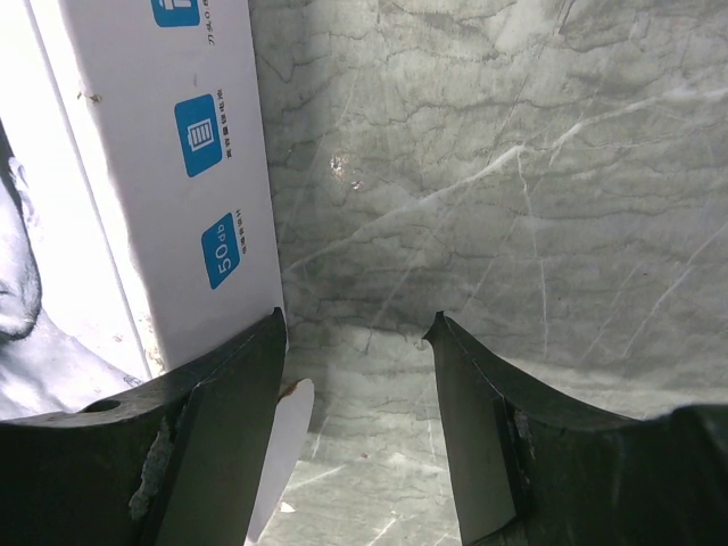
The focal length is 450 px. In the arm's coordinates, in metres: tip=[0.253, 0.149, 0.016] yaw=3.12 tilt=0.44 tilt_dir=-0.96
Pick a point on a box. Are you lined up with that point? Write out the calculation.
Box: pixel (130, 107)
Spot straight below the gripper: (363, 313)
Gap right in the picture ~ -0.027 m
Gap up in the picture ~ 0.076 m
Picture right, in the arm's axes = (cos(yaw), sin(yaw)) = (cos(3.12), sin(3.12)) = (-1.000, 0.022)
Picture up, in the arm's axes = (-sin(yaw), cos(yaw)) = (-0.022, -1.000)
Move = gap right * picture right + gap up * picture up = -0.027 * (-1.000, 0.022) + 0.076 * (-0.022, -1.000) = (0.025, -0.077) m
Goal = tip + move = (0.253, 0.149) + (0.025, -0.077) = (0.278, 0.072) m
Distance to move = sqrt(0.025**2 + (-0.077)**2) = 0.081 m
Lined up (within 0.02 m)? 0.081 >= 0.02, so no
